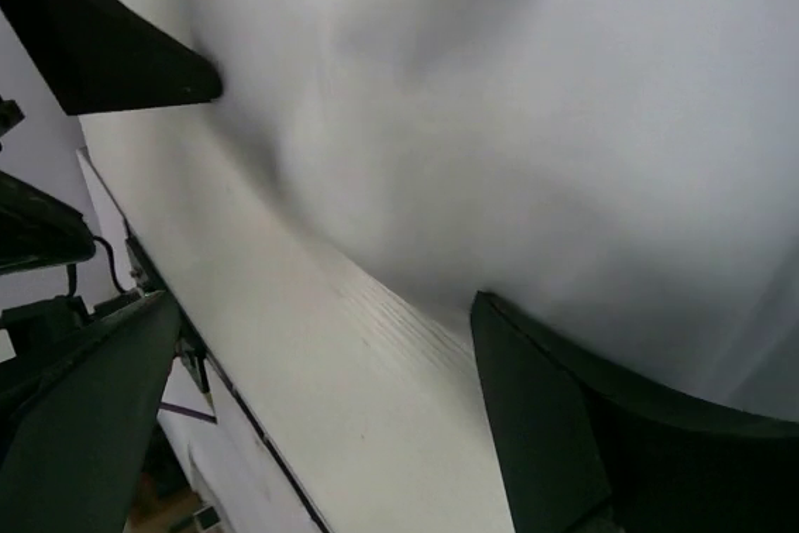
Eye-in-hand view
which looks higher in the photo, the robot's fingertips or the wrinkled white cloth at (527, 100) The wrinkled white cloth at (527, 100).
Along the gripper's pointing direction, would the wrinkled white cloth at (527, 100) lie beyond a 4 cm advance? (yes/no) No.
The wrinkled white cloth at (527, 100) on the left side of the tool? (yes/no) No.
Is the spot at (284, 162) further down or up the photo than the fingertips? Up.
